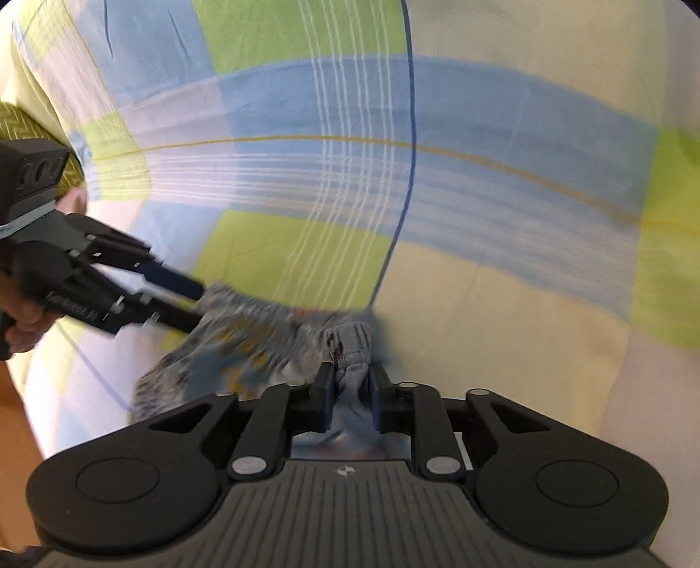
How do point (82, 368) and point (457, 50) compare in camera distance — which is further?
point (82, 368)

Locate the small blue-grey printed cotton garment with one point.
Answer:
(245,349)

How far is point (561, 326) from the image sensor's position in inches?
5.57

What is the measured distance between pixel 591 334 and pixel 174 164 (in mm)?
398

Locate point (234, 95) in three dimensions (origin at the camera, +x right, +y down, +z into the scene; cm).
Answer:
(-11.5, -20.7, 26.7)

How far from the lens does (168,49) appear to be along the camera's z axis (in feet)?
0.773

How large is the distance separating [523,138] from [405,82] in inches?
3.70

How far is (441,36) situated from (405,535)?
250mm

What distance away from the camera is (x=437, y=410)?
0.269 ft

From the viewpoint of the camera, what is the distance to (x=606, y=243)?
0.456 ft

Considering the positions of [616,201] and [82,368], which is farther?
[82,368]

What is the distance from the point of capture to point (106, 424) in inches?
8.86

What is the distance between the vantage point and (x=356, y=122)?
22.2 cm

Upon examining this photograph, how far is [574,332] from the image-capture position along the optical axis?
138mm

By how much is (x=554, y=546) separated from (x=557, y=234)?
0.166m

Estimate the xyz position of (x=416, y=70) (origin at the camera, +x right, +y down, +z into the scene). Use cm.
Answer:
(4.8, -16.5, 18.8)

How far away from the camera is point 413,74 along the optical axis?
191 mm

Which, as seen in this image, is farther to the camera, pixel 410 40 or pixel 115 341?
pixel 115 341
